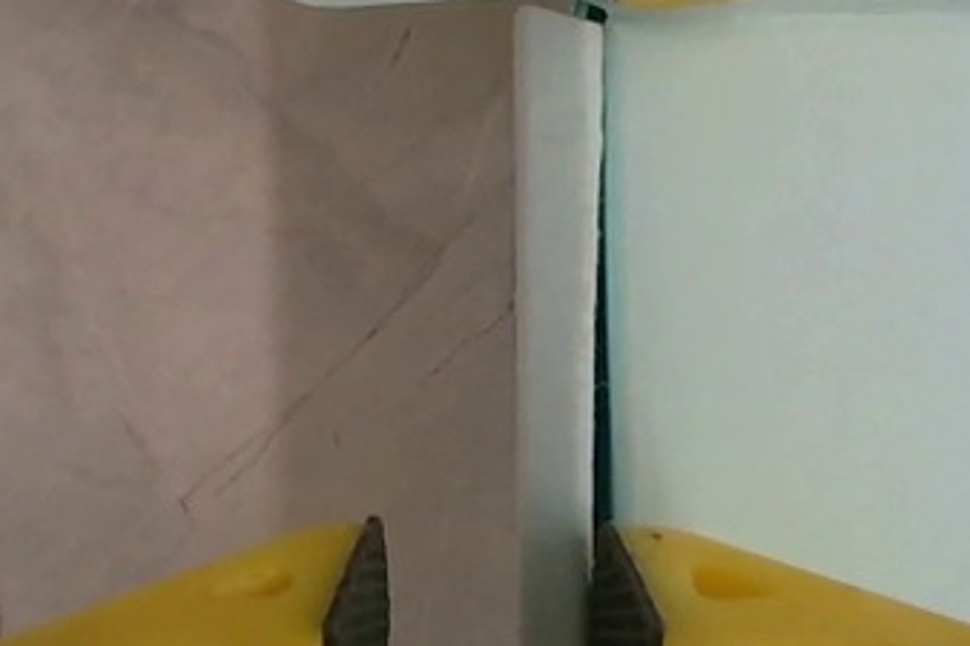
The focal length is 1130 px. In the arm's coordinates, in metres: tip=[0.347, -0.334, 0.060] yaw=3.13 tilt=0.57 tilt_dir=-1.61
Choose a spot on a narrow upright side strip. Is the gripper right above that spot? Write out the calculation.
Narrow upright side strip: pixel (561, 331)
Spot straight below the gripper: (487, 496)
Error right in the picture: about 0.006 m
Error up in the picture: about 0.021 m
Picture right, in the arm's axes = (cos(yaw), sin(yaw)) = (cos(3.13), sin(3.13)) = (-1.000, 0.012)
Picture up, in the arm's axes = (-sin(yaw), cos(yaw)) = (-0.012, -1.000)
Move = error right * picture right + error up * picture up = 0.006 * (-1.000, 0.012) + 0.021 * (-0.012, -1.000) = (-0.006, -0.021) m
Goal = tip + move = (0.347, -0.334) + (-0.006, -0.021) = (0.341, -0.355) m
Distance to move = sqrt((-0.006)^2 + (-0.021)^2) = 0.022 m
Lined up (within 0.02 m)? 0.022 >= 0.02, so no
